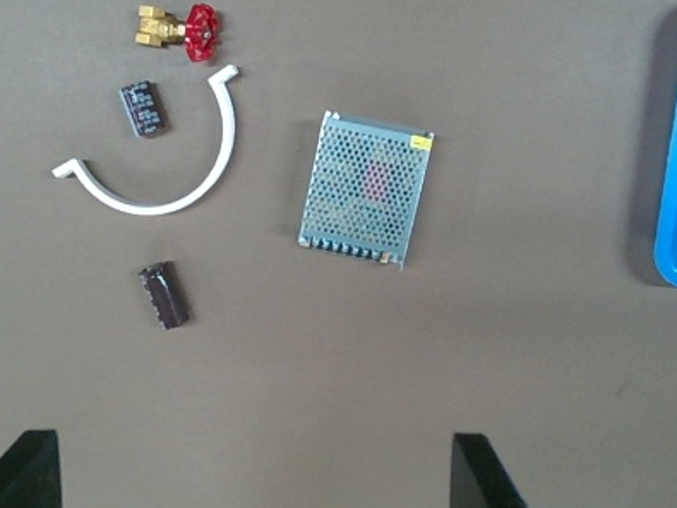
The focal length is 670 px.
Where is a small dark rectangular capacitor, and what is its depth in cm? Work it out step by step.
Pixel: (160, 280)
Opposite edges: (153, 264), (176, 327)
Size in pixels = √((176 − 153)² + (327 − 264)²) = 67 px
Real size ≈ 6.5 cm
Depth = focal length × real size / size in pixels = 670 × 6.5 / 67 = 65.0 cm
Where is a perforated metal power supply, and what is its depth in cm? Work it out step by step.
Pixel: (369, 163)
Opposite edges: (351, 254), (379, 122)
Size in pixels = √((379 − 351)² + (254 − 122)²) = 135 px
Real size ≈ 12.4 cm
Depth = focal length × real size / size in pixels = 670 × 12.4 / 135 = 61.5 cm
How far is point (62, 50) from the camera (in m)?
0.629
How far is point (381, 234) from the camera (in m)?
0.611
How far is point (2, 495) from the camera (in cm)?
12.2
